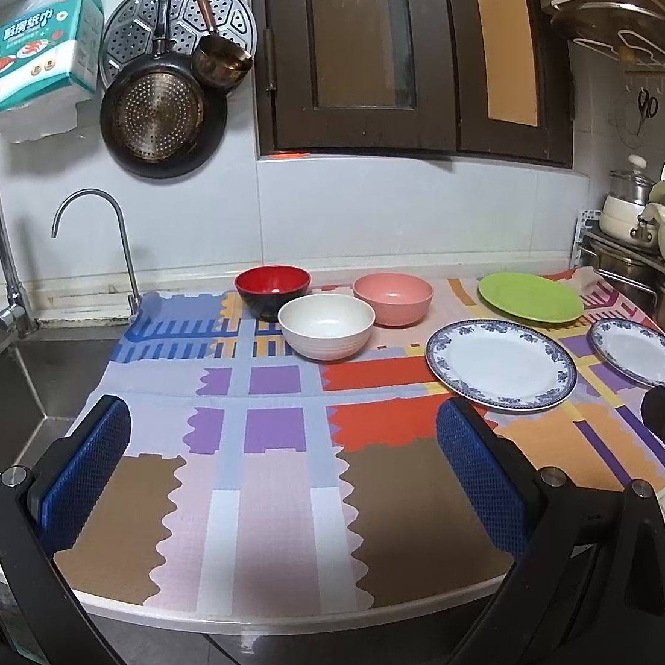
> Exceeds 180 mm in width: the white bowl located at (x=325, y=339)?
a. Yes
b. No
b
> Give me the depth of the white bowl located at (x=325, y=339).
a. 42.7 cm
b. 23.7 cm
a
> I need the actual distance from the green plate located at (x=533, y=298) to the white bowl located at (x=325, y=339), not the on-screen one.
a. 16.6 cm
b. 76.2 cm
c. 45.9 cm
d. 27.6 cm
c
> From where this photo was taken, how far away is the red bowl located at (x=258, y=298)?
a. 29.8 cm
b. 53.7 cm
b
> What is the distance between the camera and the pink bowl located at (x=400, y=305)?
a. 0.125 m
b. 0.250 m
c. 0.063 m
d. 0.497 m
d
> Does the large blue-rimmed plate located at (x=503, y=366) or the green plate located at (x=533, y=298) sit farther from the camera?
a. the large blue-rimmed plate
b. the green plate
b
